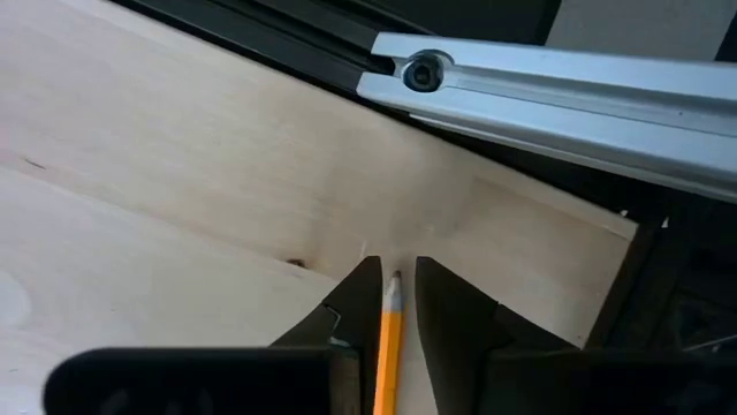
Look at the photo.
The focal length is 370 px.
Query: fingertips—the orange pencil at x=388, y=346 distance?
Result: 2.9 centimeters.
